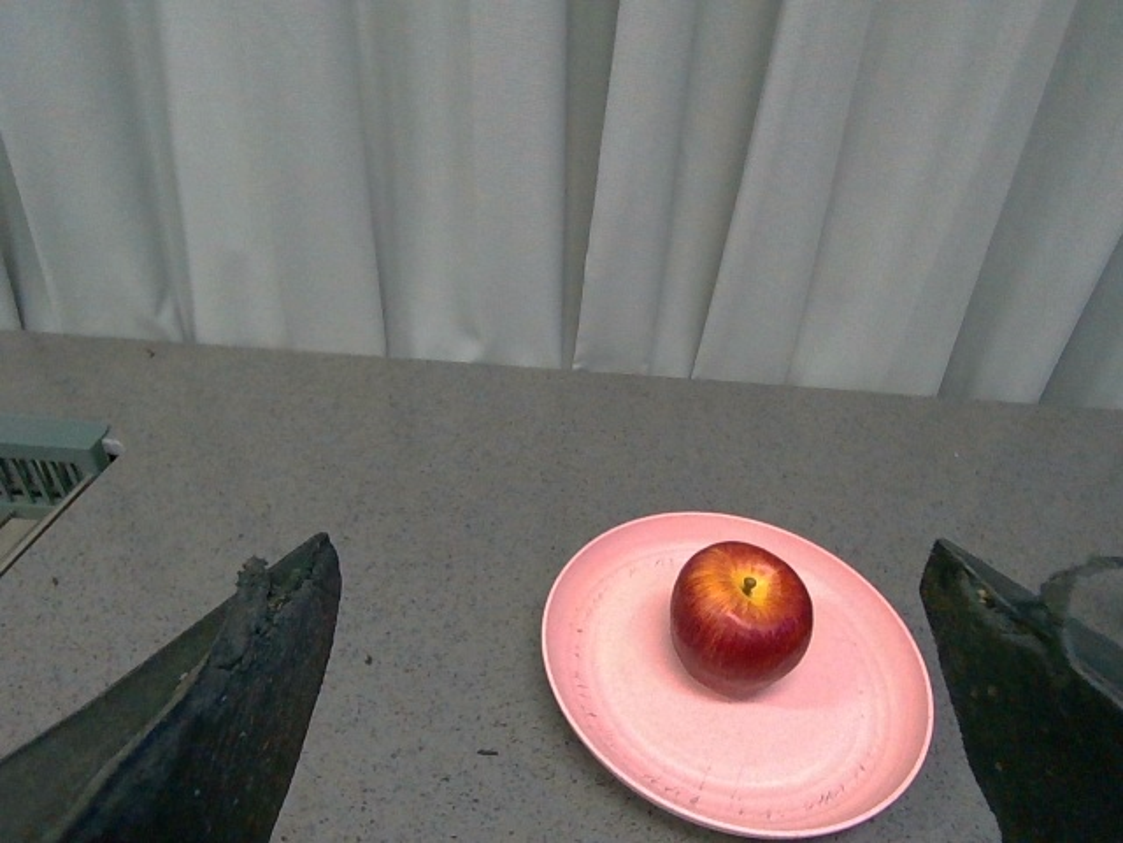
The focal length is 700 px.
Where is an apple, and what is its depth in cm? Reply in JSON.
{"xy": [743, 619], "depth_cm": 37.4}
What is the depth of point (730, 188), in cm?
64.4
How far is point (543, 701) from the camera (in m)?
0.402
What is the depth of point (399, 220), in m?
0.674
